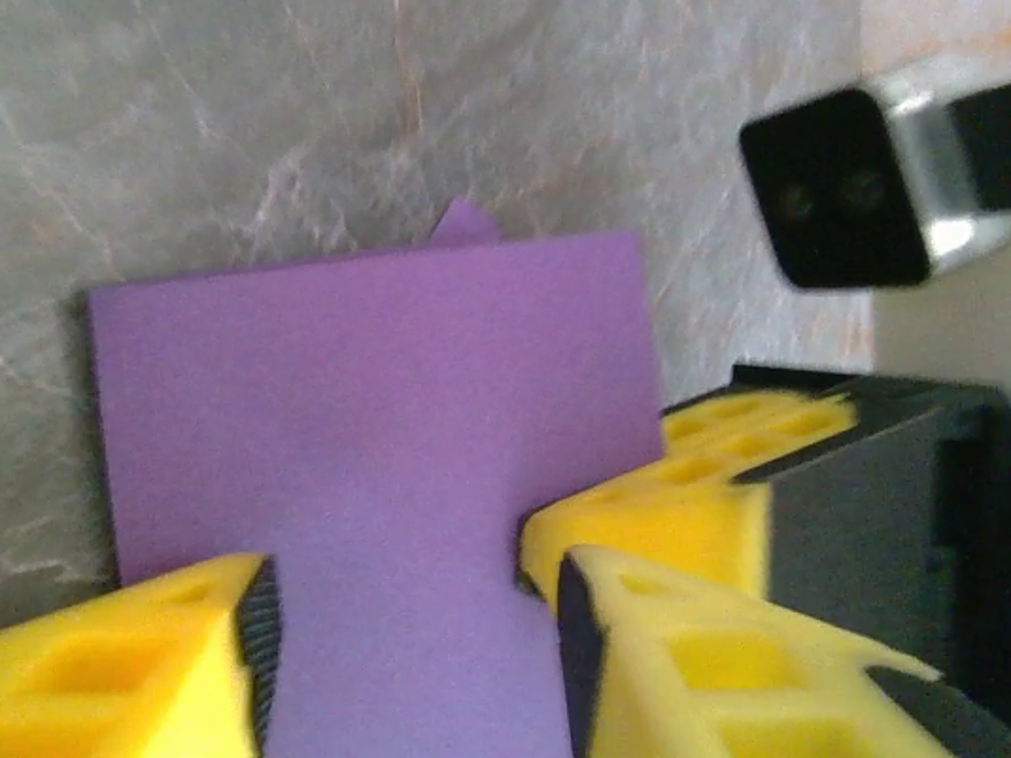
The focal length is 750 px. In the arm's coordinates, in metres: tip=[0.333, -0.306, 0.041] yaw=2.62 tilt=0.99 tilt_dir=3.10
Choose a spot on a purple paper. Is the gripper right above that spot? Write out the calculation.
Purple paper: pixel (382, 405)
Where the gripper would land: (322, 557)
Gap right in the image ≈ 0.010 m
Gap up in the image ≈ 0.020 m
Image right, in the arm's axes = (cos(yaw), sin(yaw)) = (cos(2.62), sin(2.62)) = (-0.867, 0.498)
Image up, in the arm's axes = (-sin(yaw), cos(yaw)) = (-0.498, -0.867)
Move = gap right × image right + gap up × image up = 0.010 × (-0.867, 0.498) + 0.020 × (-0.498, -0.867) = (-0.019, -0.012) m
Goal = tip + move = (0.333, -0.306) + (-0.019, -0.012) = (0.314, -0.318) m
Distance to move = √((-0.019)² + (-0.012)²) = 0.022 m
Lined up (within 0.02 m)? 0.022 ≥ 0.02, so no
